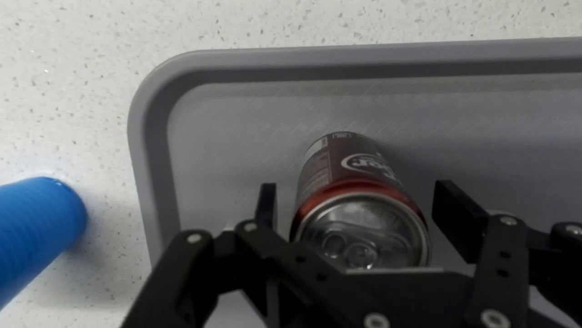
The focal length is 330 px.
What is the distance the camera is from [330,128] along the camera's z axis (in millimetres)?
215

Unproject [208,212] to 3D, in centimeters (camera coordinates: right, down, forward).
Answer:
(-6.0, 3.4, 23.8)

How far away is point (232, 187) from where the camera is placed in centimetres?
23.1

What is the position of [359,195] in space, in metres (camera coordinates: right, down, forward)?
(0.026, 0.012, 0.129)

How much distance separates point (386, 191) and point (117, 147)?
0.189m

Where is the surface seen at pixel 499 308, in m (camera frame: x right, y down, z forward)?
(0.046, 0.032, 0.074)

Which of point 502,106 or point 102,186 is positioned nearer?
point 502,106

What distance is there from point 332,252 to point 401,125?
0.368 feet

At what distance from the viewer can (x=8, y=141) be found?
235 millimetres

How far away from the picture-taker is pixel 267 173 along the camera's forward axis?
22.6cm

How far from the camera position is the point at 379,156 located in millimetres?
175

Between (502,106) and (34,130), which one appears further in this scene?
(34,130)

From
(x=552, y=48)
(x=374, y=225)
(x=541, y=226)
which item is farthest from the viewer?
(x=541, y=226)

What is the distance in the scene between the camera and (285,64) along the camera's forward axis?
194 millimetres

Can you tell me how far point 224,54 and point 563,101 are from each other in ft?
0.670

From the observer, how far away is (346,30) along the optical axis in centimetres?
20.1

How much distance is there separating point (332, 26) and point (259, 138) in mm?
82

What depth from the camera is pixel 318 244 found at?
5.21 inches

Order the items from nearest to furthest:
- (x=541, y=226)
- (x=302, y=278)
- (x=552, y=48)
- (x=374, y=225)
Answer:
(x=302, y=278)
(x=374, y=225)
(x=552, y=48)
(x=541, y=226)

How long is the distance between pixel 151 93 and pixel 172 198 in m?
0.074

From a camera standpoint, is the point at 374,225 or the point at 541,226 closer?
the point at 374,225

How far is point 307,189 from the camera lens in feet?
0.477

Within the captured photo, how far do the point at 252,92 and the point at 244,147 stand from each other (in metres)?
0.036
